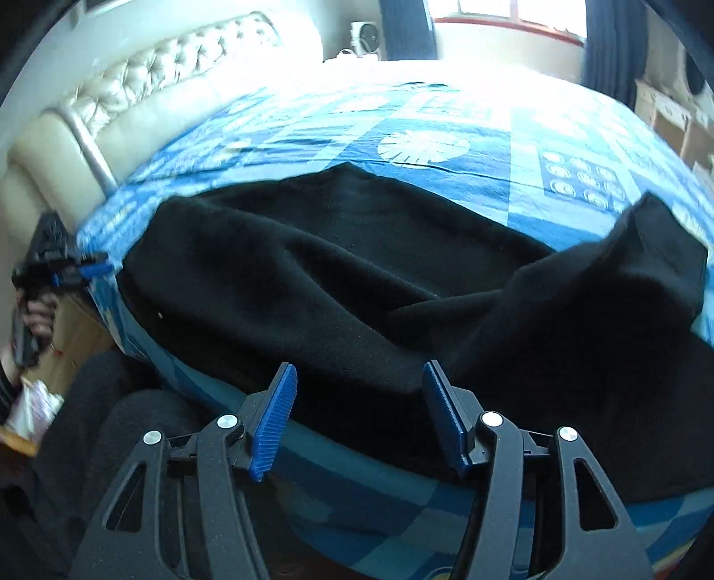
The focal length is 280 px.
1. Who's closer to the camera, point (369, 407) or point (467, 164)? Answer in a sentence.
The closer one is point (369, 407).
2. Given point (536, 237) and point (263, 108), return the one farther from the camera. Tell me briefly.
Probably point (263, 108).
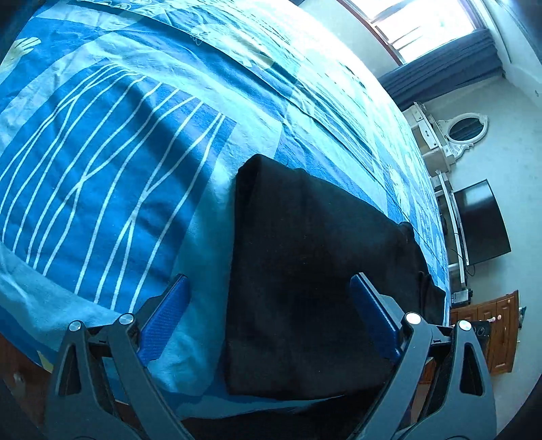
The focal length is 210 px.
3. Who's closer to the camera, point (317, 125) or point (353, 330)? Answer in a sentence.
The closer one is point (353, 330).
4. Given point (383, 335) and point (425, 299), return the one farther from the camera. Tell me briefly.
Probably point (425, 299).
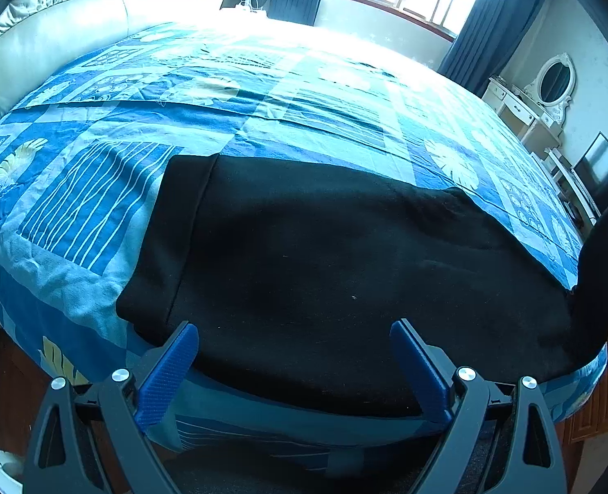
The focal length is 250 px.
5. Who's closer to the camera, point (298, 388) or point (249, 69)? Answer in a sentence.
The closer one is point (298, 388).
6. Given point (374, 270) and point (384, 164), return the one farther from the camera. Tell me briefly.
Probably point (384, 164).
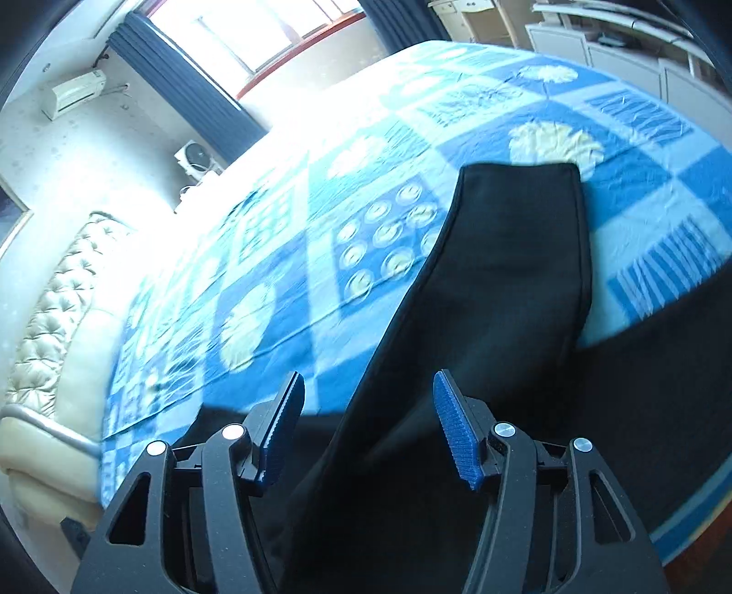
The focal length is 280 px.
7. Who's closer to the camera, point (570, 132) or point (182, 158)? Answer in a sentence.
The closer one is point (570, 132).
8. Given point (282, 85) and point (374, 226), return the one farther from the camera. Tell me briefly.
Probably point (282, 85).
